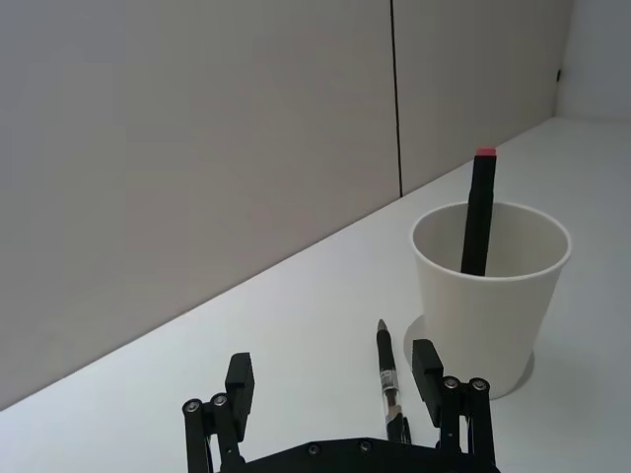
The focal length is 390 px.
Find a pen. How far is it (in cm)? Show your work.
Location: (480, 194)
Opposite edges: (467, 209), (491, 212)
Size in pixels = sqrt((491 - 467)^2 + (212 - 209)^2) = 24 px
Physical size: about 1.5 cm
Depth = focal length * physical size / size in pixels = 390 * 1.5 / 24 = 24.4 cm
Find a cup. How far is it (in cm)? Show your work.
Location: (483, 319)
Opposite edges: (417, 265), (543, 315)
Size in pixels = sqrt((543 - 417)^2 + (315 - 265)^2) = 136 px
Physical size: about 7.9 cm
Depth = focal length * physical size / size in pixels = 390 * 7.9 / 136 = 22.7 cm
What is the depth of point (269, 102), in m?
0.377
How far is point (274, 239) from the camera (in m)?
0.438
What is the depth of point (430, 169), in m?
0.568
